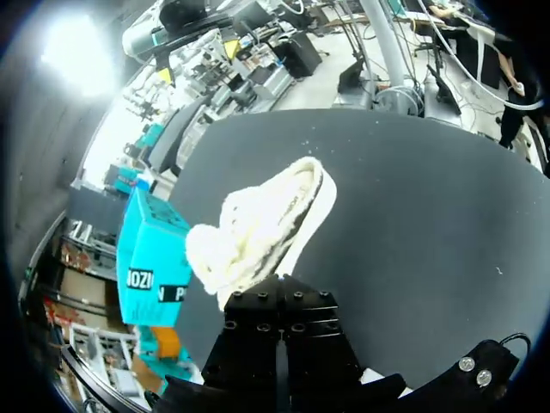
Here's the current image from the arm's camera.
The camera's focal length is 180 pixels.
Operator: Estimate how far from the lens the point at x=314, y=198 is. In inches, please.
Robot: 9.0 inches
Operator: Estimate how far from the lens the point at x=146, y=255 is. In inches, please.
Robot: 11.5 inches
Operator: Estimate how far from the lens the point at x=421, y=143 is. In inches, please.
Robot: 7.9 inches
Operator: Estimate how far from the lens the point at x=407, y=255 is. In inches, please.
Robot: 6.9 inches
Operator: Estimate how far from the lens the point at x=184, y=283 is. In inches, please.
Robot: 14.8 inches
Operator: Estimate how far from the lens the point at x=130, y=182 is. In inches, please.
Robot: 51.7 inches
